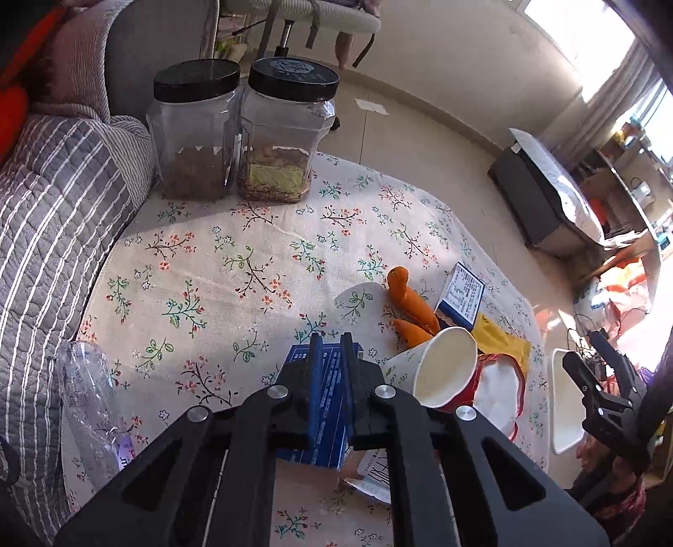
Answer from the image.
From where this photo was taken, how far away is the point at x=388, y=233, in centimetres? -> 34 centimetres
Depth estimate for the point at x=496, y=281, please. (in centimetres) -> 40 centimetres
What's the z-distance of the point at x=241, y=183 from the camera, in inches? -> 11 inches
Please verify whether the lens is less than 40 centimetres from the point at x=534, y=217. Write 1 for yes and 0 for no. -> 0
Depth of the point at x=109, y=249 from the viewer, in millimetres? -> 213 millimetres
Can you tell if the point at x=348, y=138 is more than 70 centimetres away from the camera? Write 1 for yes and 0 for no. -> 1
